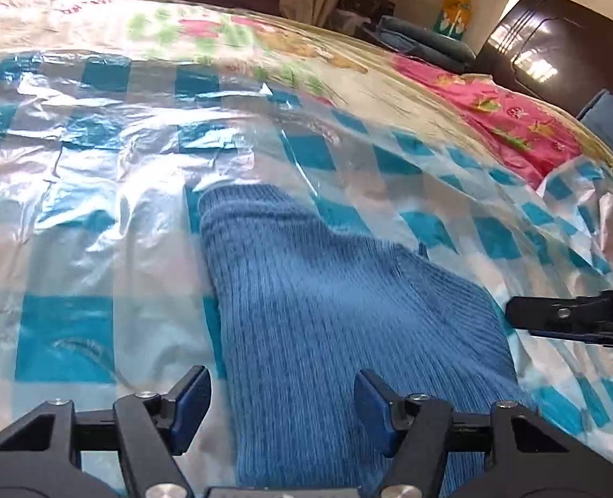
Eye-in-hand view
Which of these is closer to the viewer: the plastic sheet at (10, 231) or the floral bedspread at (225, 33)?
The plastic sheet
Depth reading at the spot at pixel (463, 443)?
~3.5 inches
Let me check the distance from the plastic sheet at (10, 231) to the spot at pixel (353, 338).
~8.9 inches
